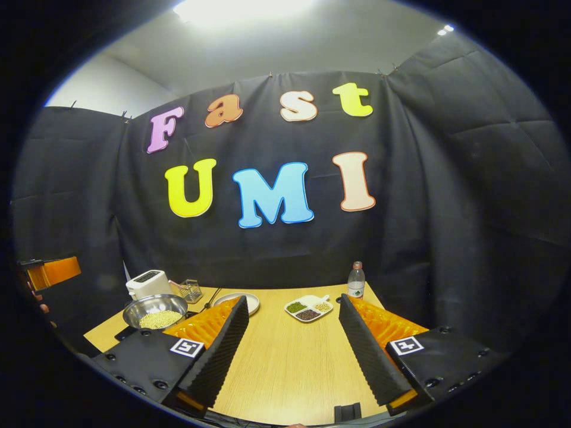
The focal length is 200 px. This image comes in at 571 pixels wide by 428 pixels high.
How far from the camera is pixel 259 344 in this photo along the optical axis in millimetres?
454

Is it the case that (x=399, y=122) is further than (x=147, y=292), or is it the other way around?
(x=399, y=122)

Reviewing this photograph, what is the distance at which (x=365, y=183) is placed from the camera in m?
0.813

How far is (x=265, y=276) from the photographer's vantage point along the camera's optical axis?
88.3 cm

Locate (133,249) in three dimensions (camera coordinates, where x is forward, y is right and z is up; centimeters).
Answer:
(86.3, -92.2, -23.2)

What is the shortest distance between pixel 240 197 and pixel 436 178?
92.3cm

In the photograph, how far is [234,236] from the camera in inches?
34.90

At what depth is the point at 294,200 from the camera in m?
0.848

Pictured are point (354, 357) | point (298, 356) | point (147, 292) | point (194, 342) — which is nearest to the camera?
point (194, 342)

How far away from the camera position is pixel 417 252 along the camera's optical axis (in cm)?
75.0

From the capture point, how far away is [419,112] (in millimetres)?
652

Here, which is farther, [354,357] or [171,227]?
[171,227]

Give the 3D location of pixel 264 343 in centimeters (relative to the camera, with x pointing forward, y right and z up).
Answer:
(45.6, -7.0, -45.1)

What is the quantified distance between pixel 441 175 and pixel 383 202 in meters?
0.324

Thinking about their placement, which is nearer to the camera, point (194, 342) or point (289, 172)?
point (194, 342)

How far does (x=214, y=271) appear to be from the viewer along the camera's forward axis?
90.7cm

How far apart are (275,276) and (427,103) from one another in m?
1.243

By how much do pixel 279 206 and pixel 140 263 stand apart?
931mm

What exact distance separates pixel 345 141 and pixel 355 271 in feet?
2.168

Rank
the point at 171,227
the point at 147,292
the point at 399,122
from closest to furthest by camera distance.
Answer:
the point at 147,292 → the point at 399,122 → the point at 171,227

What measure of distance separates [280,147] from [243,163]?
194 millimetres

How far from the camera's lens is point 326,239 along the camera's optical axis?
0.846 metres

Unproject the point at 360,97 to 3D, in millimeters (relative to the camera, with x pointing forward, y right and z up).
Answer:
(794, 393, 719)
